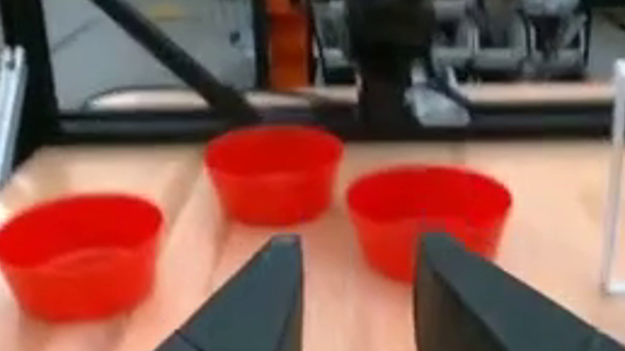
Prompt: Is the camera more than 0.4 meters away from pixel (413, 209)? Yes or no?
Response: yes

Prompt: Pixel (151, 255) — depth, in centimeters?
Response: 53 centimeters from the camera.

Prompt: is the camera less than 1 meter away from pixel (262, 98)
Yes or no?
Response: yes

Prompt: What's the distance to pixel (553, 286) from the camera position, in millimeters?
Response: Depth: 539 millimeters.

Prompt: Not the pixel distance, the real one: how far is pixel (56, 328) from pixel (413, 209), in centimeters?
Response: About 28 centimeters.

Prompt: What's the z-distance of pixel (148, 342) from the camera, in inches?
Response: Pixel (148, 342) sits about 19 inches away.

